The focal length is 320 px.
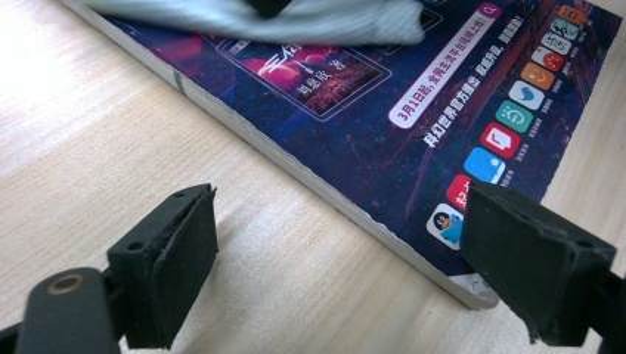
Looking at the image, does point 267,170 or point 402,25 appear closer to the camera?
point 267,170

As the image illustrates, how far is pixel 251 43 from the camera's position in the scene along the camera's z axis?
0.14 metres

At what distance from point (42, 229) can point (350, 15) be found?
0.14 meters

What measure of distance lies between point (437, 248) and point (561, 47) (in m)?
0.12

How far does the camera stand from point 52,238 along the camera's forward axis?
0.333ft

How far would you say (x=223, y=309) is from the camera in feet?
0.32

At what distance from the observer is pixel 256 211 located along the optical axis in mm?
111

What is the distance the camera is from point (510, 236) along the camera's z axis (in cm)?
7.1

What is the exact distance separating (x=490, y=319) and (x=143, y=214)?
0.388ft

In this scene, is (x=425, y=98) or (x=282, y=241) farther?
(x=425, y=98)

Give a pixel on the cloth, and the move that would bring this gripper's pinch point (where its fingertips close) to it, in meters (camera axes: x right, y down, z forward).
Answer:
[296, 22], offset (-0.017, -0.074, 0.023)

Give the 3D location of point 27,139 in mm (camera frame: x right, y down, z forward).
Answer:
(-105, -14, 117)

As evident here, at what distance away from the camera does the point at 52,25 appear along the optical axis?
14.4cm

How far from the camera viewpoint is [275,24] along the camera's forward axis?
0.14m

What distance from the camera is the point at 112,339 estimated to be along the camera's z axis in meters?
0.05

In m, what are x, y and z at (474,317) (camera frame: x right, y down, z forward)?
(0.051, 0.045, 0.101)

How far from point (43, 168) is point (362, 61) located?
12.7 cm
